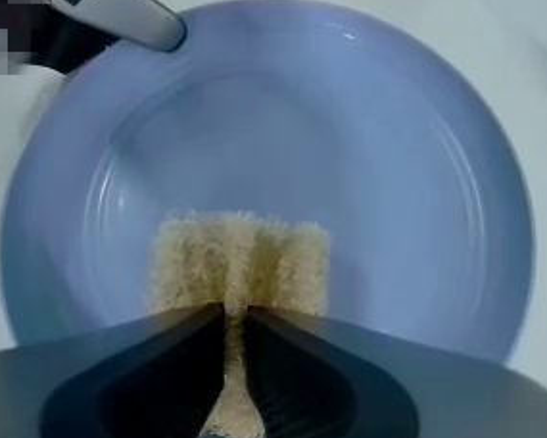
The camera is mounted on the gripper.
Estimate depth: the surface at (457, 54). (in cm) Roughly is fine. -> It's 19 cm away.
What is the depth value of the yellow sponge at (238, 262) (cm)? Roughly is fine. -> Approximately 13 cm.
The surface at (334, 216) is how far from the camera (cm)? Roughly is fine. -> That's 15 cm.
For this image, is the camera closer to the surface at (419, 267) or not, when compared with the surface at (405, 100)? Return a boolean. -> true
